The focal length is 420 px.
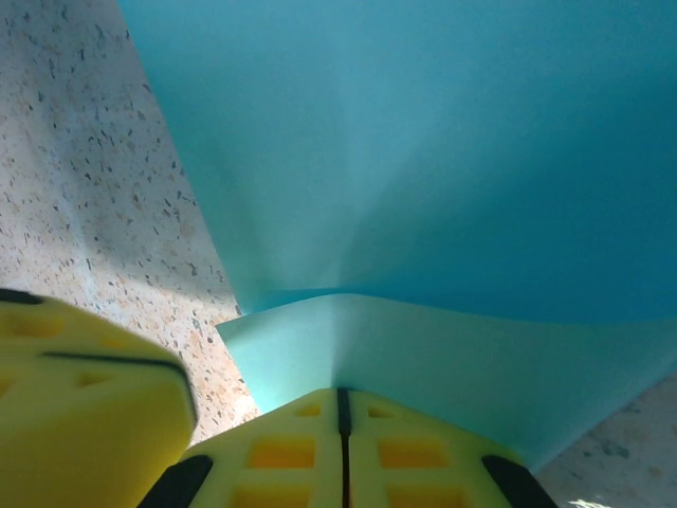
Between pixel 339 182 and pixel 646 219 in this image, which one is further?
pixel 339 182

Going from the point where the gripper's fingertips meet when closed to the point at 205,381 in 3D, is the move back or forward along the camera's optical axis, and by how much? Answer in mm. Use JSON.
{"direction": "forward", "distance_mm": 33}

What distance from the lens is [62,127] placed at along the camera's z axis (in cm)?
12.0

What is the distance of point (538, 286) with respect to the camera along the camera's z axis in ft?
0.199

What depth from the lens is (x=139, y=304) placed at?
132mm

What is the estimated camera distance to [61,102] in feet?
0.379

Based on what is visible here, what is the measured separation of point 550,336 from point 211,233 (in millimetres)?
75

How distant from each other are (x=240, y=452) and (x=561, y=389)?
51mm

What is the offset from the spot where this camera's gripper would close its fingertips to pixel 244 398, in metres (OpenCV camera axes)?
(-0.028, 0.005, 0.024)

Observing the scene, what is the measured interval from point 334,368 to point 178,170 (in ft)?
0.192

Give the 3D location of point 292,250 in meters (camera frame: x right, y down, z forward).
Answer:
(-0.010, -0.002, 0.086)

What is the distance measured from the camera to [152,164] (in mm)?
102

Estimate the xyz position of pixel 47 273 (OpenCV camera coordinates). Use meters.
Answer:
(-0.119, 0.006, 0.167)

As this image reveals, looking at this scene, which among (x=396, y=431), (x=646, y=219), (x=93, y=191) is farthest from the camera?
(x=93, y=191)

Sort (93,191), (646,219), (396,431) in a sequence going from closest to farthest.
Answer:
(646,219)
(396,431)
(93,191)

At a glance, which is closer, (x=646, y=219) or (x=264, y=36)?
(x=646, y=219)

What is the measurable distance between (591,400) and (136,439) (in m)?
0.070

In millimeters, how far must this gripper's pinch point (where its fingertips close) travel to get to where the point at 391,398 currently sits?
14

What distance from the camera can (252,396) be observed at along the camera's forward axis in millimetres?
114

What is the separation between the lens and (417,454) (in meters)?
0.070

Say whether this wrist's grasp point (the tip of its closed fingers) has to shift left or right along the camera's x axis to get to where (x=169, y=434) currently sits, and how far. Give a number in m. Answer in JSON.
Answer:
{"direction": "left", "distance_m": 0.030}

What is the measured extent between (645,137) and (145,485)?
85mm

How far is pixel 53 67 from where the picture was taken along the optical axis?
11.2cm

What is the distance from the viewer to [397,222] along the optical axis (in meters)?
0.070

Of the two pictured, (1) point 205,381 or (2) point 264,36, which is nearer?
(2) point 264,36

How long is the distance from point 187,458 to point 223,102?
0.064 m

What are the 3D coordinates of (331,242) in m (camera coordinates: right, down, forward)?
(-0.002, -0.003, 0.079)
